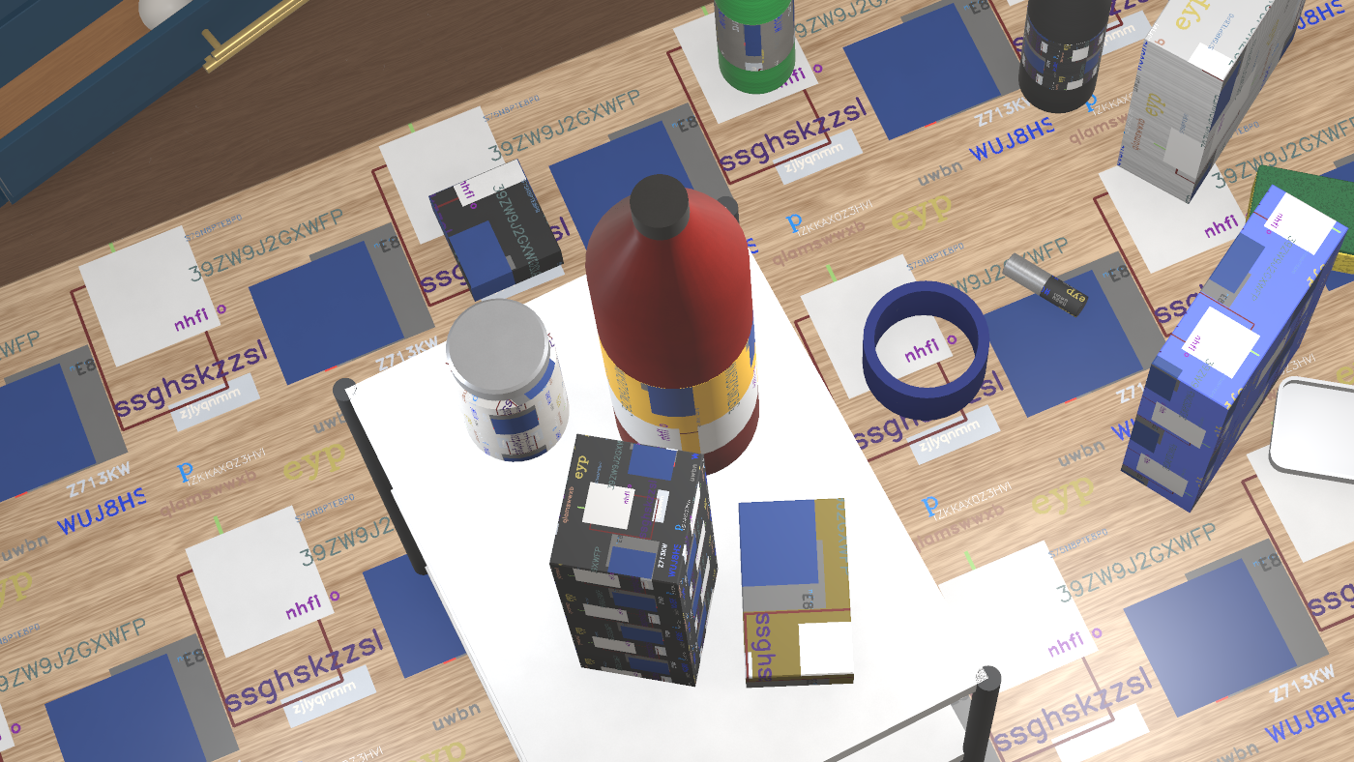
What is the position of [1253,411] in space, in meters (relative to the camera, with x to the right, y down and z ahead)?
(0.420, 0.022, 2.114)

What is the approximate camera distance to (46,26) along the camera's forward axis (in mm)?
2891

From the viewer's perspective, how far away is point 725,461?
1.747m

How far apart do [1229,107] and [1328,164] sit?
0.135 metres

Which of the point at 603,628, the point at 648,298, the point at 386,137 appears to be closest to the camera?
the point at 648,298

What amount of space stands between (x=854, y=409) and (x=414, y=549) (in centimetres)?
34.5

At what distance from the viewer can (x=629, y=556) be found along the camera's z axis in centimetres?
152.0

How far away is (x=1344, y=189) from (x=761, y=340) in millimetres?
591

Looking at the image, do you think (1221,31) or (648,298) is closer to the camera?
(648,298)

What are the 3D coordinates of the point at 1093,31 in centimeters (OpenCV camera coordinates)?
(30.3, -25.5, 211.7)

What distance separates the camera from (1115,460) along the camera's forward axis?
213.4cm

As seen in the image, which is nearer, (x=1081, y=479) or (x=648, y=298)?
(x=648, y=298)

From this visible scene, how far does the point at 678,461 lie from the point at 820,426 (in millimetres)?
242

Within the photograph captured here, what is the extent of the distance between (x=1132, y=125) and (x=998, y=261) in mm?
144

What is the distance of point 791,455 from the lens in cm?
175.7

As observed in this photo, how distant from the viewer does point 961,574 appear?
2.109 metres

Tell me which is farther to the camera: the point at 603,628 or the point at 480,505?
the point at 480,505

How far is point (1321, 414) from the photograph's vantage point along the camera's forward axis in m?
2.135

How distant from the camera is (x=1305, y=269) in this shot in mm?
1942

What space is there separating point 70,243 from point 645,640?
5.324 ft

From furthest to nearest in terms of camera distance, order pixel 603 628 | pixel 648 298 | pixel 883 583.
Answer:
pixel 883 583 → pixel 603 628 → pixel 648 298

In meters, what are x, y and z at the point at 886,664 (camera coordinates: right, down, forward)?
(0.123, 0.167, 1.709)

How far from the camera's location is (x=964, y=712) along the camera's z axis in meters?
2.073
